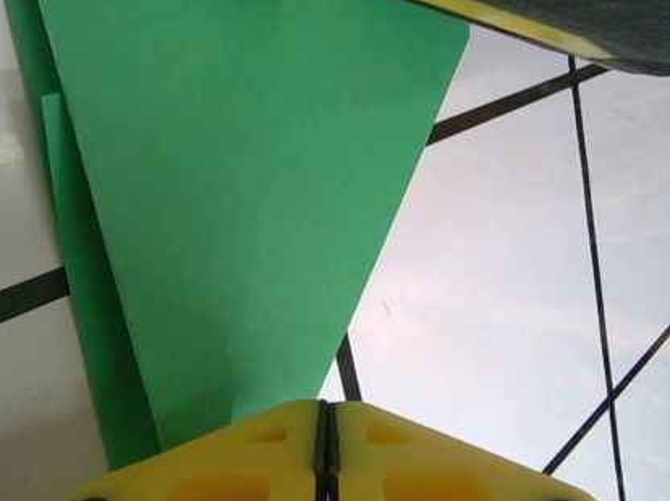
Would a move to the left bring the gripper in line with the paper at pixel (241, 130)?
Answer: yep
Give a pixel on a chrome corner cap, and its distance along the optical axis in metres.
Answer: The camera can't see the chrome corner cap from here.
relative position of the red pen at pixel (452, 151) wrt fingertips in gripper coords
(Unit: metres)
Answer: I don't see any red pen in this image.
